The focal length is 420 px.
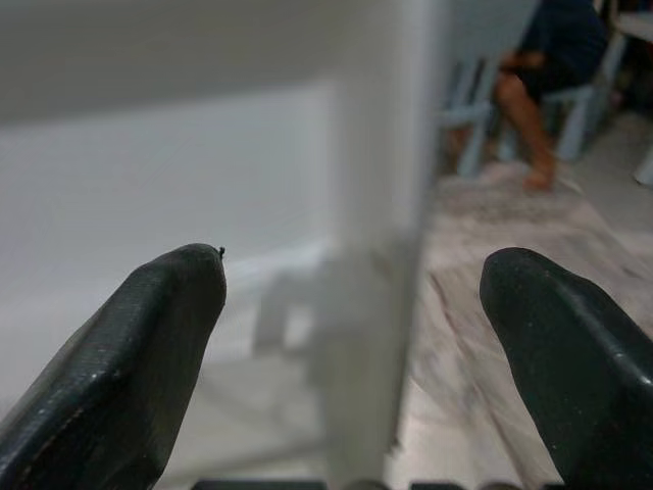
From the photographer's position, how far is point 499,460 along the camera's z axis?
0.812 m

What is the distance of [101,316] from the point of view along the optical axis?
0.214ft

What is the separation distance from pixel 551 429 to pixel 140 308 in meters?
0.077

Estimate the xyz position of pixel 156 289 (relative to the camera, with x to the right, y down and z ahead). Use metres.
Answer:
(-0.029, 0.008, 0.070)

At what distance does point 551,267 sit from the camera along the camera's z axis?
0.082 meters

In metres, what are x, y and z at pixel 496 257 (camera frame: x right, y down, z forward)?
(0.042, 0.004, 0.105)

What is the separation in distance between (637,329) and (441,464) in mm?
872

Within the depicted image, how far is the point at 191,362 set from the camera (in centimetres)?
8.3

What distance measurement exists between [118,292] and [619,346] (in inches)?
3.17

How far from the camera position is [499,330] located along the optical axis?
10.0 centimetres

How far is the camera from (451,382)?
92.0 centimetres

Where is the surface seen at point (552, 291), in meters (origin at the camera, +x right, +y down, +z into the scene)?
(0.040, 0.009, 0.075)

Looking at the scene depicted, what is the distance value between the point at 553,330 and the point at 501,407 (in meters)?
0.928

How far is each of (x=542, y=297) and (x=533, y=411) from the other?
0.026m

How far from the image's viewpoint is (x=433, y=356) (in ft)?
3.161

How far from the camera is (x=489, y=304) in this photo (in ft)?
0.343

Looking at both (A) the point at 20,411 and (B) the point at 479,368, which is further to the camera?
(B) the point at 479,368

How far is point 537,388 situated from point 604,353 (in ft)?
0.070

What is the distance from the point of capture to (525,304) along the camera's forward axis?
3.32 inches
